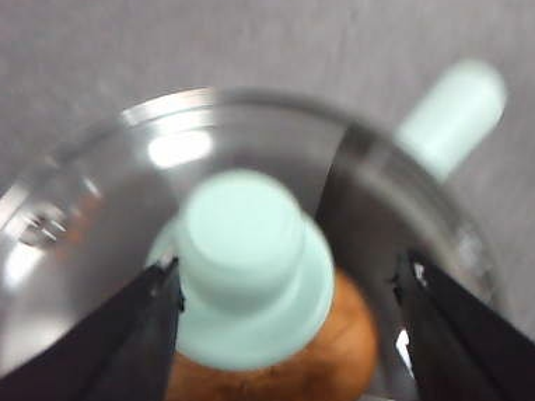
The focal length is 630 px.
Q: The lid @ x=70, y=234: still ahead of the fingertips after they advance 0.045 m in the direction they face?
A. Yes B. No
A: A.
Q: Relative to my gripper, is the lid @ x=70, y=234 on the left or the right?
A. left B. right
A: A.
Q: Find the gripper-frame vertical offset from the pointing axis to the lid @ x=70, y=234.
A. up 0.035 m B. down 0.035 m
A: B.
